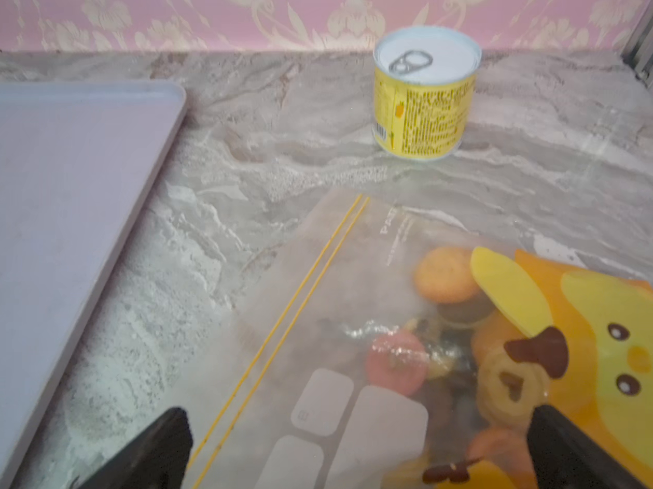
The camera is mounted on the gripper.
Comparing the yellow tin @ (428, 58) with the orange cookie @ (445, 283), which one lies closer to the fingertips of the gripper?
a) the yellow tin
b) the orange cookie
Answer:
b)
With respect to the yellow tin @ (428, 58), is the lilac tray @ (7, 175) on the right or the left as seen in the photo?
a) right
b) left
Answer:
b)
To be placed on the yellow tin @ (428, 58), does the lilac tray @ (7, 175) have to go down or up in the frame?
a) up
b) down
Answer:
a)
